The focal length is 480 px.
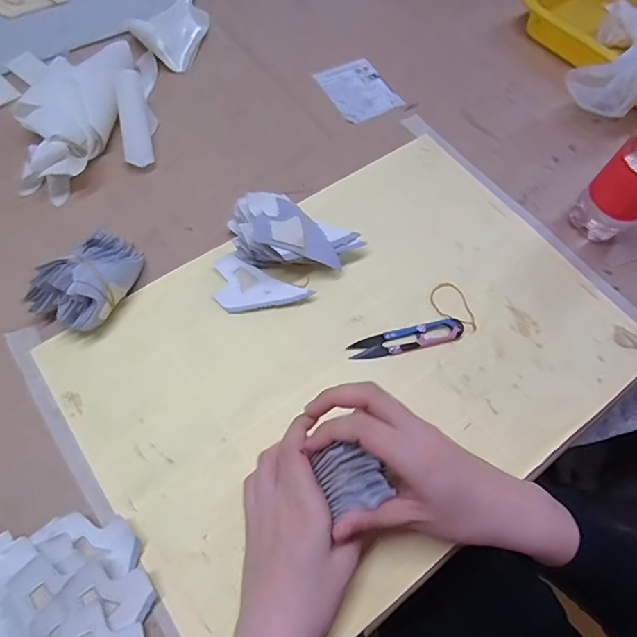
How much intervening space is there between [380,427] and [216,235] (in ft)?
0.80

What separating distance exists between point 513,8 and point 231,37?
37.3cm

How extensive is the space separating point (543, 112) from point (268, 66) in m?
0.32

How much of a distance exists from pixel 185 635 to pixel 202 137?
432mm

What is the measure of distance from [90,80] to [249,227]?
0.23 meters

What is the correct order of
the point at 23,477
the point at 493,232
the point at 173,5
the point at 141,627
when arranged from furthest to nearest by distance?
the point at 173,5, the point at 493,232, the point at 23,477, the point at 141,627

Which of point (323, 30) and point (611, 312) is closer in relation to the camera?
point (611, 312)

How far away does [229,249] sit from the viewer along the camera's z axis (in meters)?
0.43

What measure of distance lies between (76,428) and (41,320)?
0.10m

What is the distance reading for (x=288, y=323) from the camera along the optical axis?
409 millimetres

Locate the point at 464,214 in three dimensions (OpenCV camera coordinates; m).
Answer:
(0.145, -0.103, 0.476)

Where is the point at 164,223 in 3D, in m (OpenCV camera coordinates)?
(-0.144, -0.090, 0.450)

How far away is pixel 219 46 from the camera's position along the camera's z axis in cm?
55.8

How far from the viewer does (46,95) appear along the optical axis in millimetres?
448

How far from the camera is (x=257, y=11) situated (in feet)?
1.96

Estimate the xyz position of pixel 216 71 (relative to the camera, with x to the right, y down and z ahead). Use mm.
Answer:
(-114, -274, 533)

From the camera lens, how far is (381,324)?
41.7 centimetres

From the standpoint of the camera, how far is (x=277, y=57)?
55.1cm

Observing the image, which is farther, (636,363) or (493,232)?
(493,232)

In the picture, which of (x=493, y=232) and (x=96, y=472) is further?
(x=493, y=232)

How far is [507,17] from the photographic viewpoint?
2.060 feet

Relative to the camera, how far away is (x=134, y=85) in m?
0.48

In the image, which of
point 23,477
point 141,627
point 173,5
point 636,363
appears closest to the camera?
point 141,627
